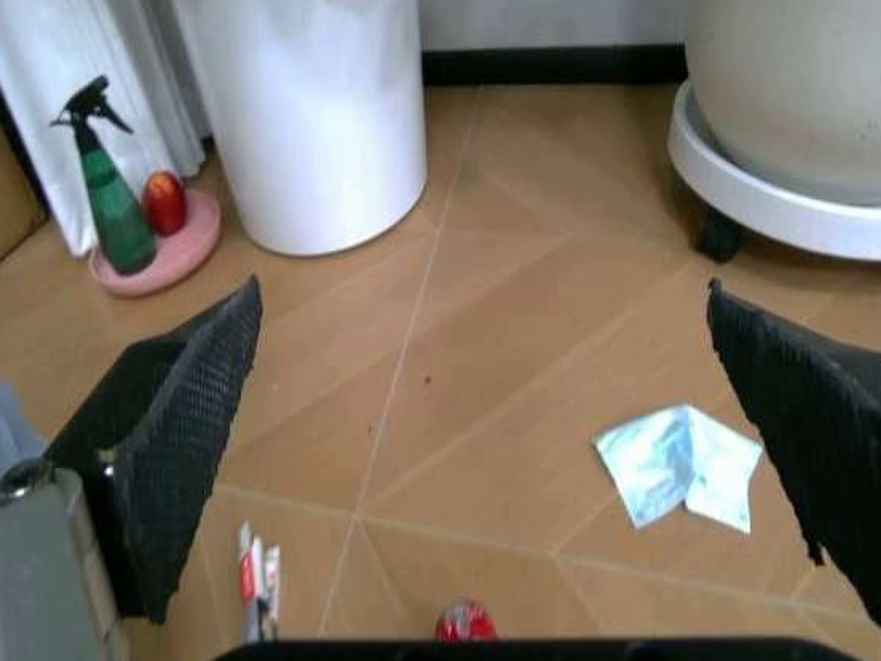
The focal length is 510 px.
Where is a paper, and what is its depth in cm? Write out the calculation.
Location: (672, 457)
Edge pixels: (606, 464), (752, 471)
Span in pixels = √((752 - 606)² + (471 - 464)²) = 146 px
Physical span ≈ 14.1 cm
Depth = focal length · physical span / span in pixels = 510 · 14.1 / 146 = 49.3 cm
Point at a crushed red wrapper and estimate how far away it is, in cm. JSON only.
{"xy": [466, 623], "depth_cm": 40.8}
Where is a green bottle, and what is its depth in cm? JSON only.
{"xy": [125, 240], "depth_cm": 83.1}
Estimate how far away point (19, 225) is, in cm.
95.2
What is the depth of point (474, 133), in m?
1.025
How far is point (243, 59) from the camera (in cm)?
68.0
